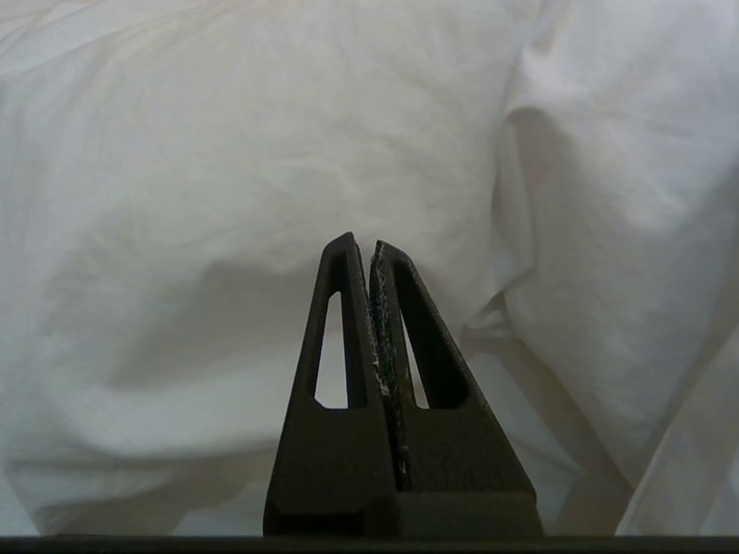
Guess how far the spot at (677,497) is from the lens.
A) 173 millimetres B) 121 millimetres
A) 173 millimetres
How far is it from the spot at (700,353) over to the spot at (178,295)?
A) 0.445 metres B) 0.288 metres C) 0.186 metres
C) 0.186 metres
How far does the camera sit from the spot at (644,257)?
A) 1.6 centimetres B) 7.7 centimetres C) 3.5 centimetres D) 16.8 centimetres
D) 16.8 centimetres
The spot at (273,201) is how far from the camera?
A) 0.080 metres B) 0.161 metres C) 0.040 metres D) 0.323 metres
B) 0.161 metres
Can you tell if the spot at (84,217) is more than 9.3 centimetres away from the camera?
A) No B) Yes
B) Yes
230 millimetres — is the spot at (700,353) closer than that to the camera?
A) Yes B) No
A) Yes
